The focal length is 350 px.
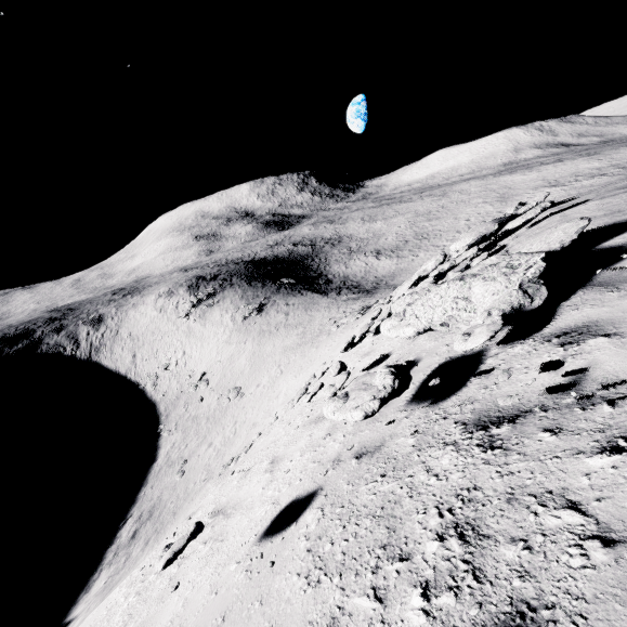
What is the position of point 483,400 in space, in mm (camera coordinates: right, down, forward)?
(1451, 744, 2917)

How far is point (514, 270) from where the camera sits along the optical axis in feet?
12.4

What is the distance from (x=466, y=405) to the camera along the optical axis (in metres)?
3.04

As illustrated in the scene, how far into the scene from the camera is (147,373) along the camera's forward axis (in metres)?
57.3

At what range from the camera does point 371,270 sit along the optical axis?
66.0 meters

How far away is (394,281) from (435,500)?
176 feet

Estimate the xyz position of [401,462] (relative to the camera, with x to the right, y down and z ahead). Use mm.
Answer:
(750, 1284, 2918)

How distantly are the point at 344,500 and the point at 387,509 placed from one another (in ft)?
2.05

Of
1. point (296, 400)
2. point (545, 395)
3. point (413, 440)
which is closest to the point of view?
point (545, 395)

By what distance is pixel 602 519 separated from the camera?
1396 millimetres

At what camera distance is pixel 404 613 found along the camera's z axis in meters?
1.62

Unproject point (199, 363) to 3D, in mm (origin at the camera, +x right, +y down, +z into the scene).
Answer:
(-17867, 7920, 54435)

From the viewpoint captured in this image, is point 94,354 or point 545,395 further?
point 94,354

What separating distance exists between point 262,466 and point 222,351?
4943cm

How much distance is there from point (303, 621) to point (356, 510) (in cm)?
85

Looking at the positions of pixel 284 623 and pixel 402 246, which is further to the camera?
pixel 402 246

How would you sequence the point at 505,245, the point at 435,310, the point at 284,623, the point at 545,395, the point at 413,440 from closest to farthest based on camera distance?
1. the point at 284,623
2. the point at 545,395
3. the point at 413,440
4. the point at 435,310
5. the point at 505,245

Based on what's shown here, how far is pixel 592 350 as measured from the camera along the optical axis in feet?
8.17

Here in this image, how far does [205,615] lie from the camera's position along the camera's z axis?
9.26ft

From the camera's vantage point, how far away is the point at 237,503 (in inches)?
199

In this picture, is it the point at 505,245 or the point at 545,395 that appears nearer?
the point at 545,395

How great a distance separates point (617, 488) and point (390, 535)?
4.22 feet

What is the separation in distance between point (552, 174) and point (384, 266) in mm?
43065
